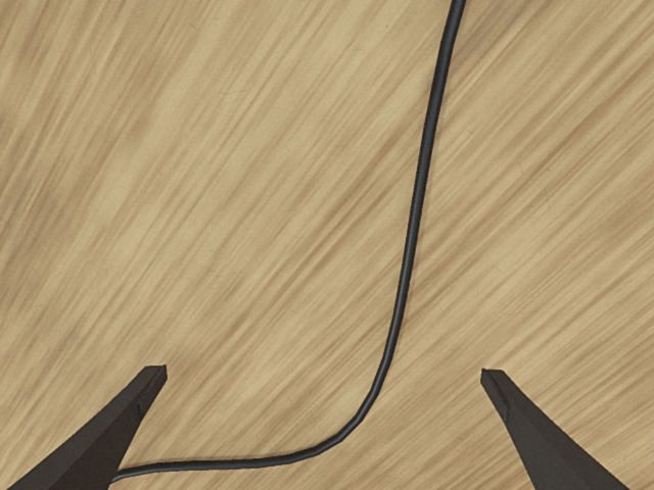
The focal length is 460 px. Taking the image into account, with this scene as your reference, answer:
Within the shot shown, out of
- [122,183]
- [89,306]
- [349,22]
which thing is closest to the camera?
[349,22]

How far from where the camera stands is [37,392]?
11.88 inches

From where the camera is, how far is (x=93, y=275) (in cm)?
26.5

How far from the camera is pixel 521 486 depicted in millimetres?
317

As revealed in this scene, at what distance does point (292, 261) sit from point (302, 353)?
62 millimetres

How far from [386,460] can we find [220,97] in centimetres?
25.3

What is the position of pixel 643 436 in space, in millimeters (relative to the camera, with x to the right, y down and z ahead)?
(202, 122, 295)

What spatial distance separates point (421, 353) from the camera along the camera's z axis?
27.7 centimetres

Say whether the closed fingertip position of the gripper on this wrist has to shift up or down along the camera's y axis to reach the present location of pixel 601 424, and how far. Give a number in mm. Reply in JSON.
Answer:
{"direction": "down", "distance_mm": 72}

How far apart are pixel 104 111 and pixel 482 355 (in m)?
0.246

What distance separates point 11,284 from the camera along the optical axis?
10.62 inches

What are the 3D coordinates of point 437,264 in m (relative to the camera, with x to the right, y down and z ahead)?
(0.061, 0.011, 0.253)

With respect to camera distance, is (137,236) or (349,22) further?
(137,236)

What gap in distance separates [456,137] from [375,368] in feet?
0.472

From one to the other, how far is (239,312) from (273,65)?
0.452ft

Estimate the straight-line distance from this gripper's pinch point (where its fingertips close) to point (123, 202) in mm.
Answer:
158

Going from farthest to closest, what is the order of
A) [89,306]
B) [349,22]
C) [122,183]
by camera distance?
[89,306] → [122,183] → [349,22]

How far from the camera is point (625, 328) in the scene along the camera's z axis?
0.264m

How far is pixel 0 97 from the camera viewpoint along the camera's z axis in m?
0.227

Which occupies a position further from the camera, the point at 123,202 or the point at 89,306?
the point at 89,306

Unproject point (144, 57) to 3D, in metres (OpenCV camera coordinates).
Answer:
(-0.086, -0.088, 0.217)

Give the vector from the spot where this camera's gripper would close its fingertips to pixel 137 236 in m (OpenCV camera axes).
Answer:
(-0.103, -0.047, 0.104)

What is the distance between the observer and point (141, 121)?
229mm

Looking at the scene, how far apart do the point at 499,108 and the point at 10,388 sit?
0.338 m

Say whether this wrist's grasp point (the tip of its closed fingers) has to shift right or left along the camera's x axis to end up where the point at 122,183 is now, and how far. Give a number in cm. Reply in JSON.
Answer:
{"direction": "left", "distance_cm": 10.6}

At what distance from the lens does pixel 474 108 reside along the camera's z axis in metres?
0.220
